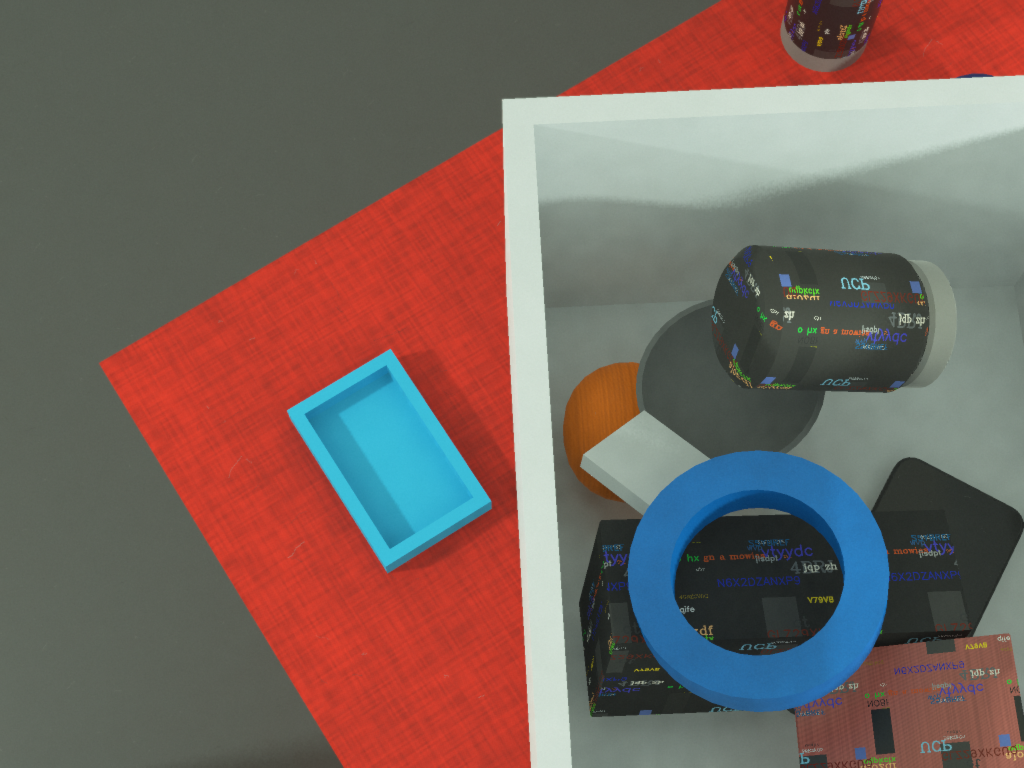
<question>What's the distance from my viewpoint to the jar located at [832, 320], in centimeters? Answer in a sentence.</question>
<answer>The range from the camera to the jar located at [832, 320] is 75.8 centimetres.</answer>
<question>Measure how much further back point [82, 686] is relative to point [1023, 363]. In centimeters, please. Tell me briefly.</question>
<answer>Relative to point [1023, 363], point [82, 686] is further back by 60.8 centimetres.</answer>
<question>Give me the range from the camera to point [1020, 662]. In centimeters, please. Tell me briefly.</question>
<answer>Measured from the camera, point [1020, 662] is 87.6 centimetres away.</answer>
<question>What is the depth value of the tray located at [389, 460], in centimeters? Answer in a sentence.</question>
<answer>The camera is separated from the tray located at [389, 460] by 91.4 centimetres.</answer>
<question>How far does point [949, 181] lie from the point of view of this shot, in centimeters? Tell me briefly.</question>
<answer>The image puts point [949, 181] at a depth of 81.4 centimetres.</answer>
